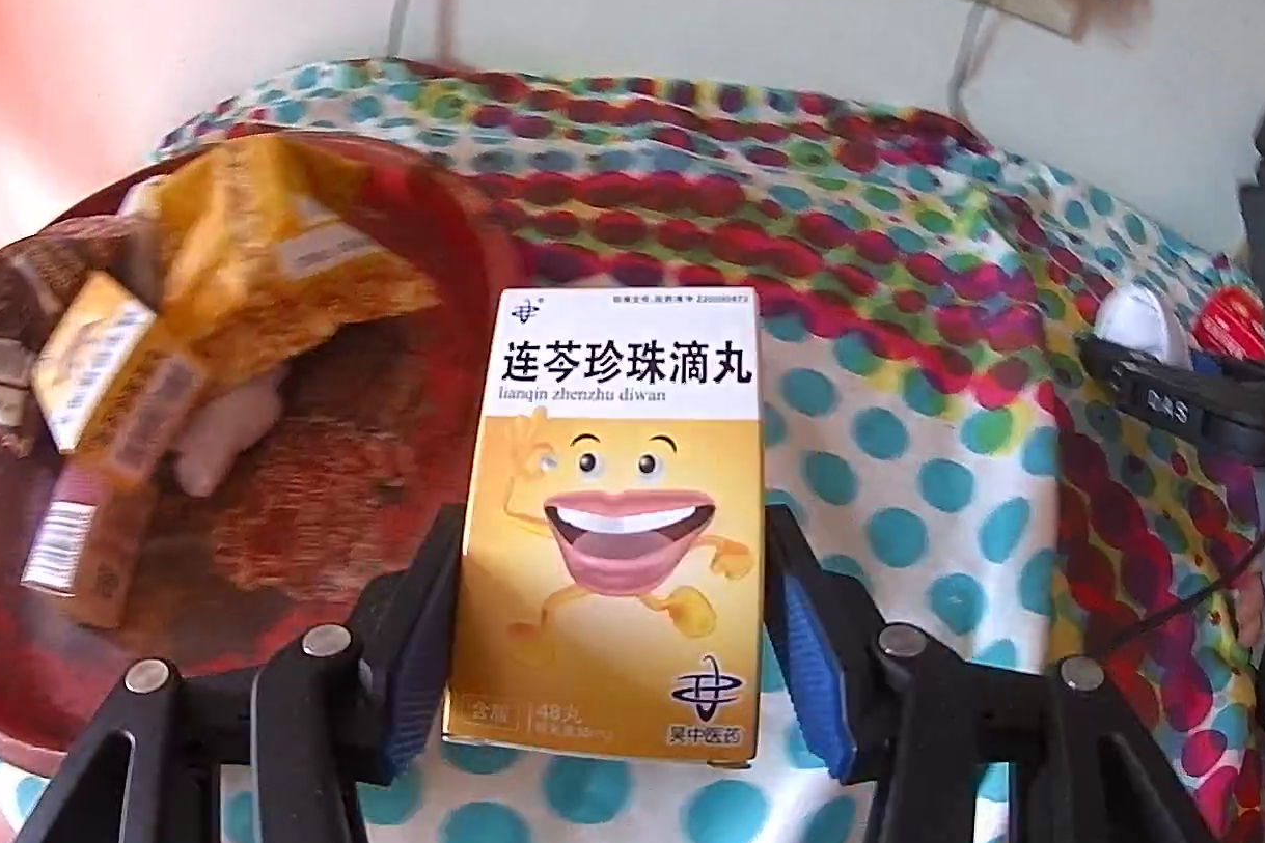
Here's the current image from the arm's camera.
[request] Should someone behind the camera, looking the same way, grab the yellow snack bag seen at column 269, row 269 with their left or right hand if they want to reach across their body?
[reply] Right.
[request] Which side edge of the image, right or left, would the yellow snack bag seen at column 269, row 269 reach if pushed sideways along the longest route out?
[reply] Right.
